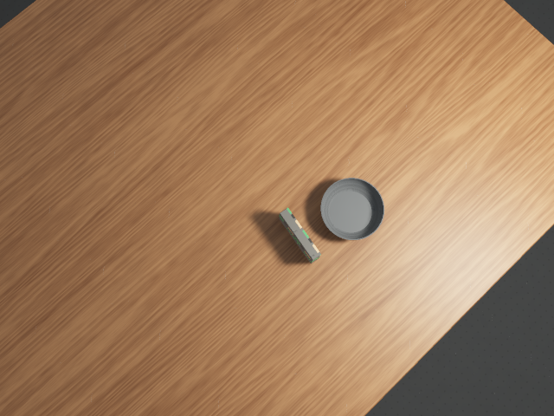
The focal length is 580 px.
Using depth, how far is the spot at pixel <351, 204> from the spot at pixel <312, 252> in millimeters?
roughly 133 mm
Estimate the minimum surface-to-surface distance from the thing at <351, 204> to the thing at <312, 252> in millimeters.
roughly 40 mm
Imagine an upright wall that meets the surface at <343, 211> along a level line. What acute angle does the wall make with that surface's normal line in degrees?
roughly 0°
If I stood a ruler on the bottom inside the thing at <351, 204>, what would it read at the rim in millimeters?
roughly 28 mm
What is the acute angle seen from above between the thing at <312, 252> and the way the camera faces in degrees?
roughly 35°
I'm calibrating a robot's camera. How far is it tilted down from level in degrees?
roughly 78°
